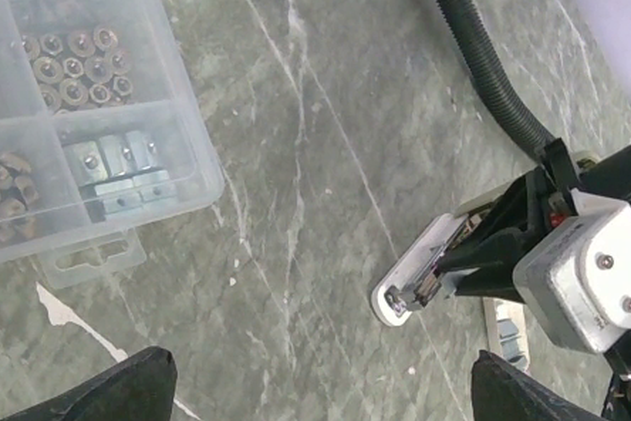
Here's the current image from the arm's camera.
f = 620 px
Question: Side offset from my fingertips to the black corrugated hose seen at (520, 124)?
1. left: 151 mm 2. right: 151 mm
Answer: 2

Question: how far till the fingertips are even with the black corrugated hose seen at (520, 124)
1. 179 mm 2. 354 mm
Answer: 2

